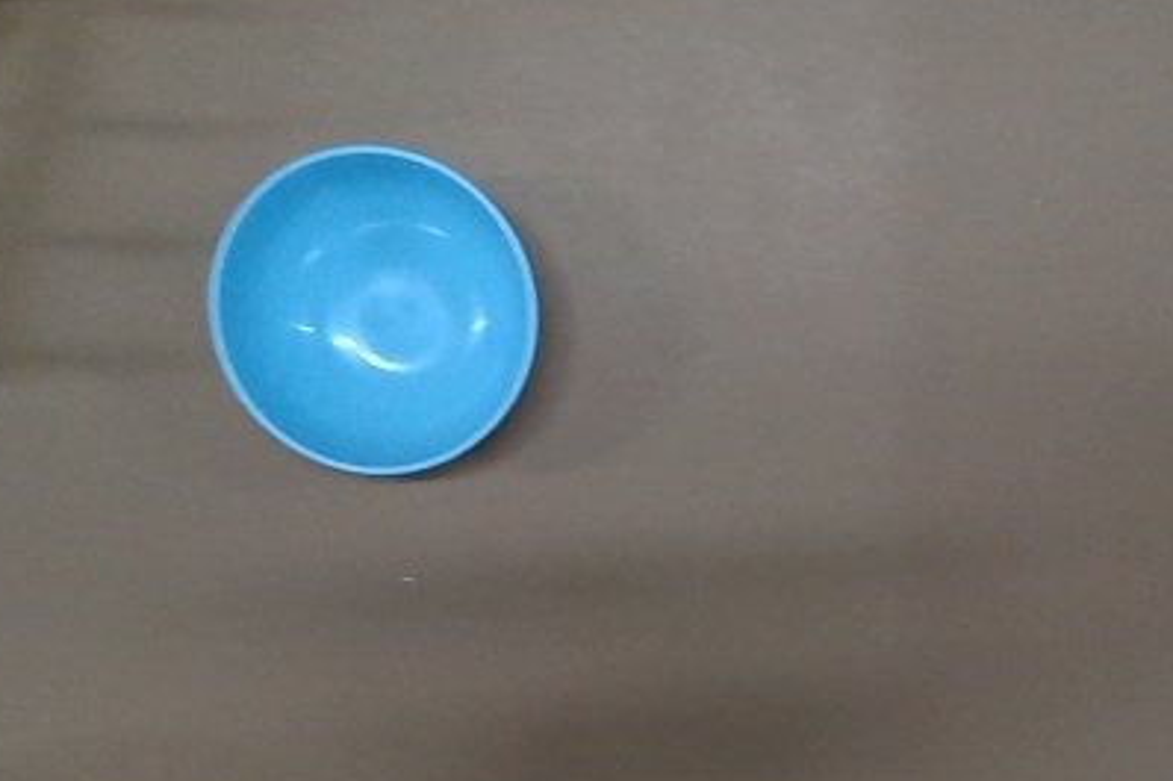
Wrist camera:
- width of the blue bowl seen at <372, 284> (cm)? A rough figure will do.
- 14 cm
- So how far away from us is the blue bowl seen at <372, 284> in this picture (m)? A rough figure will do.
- 0.52 m
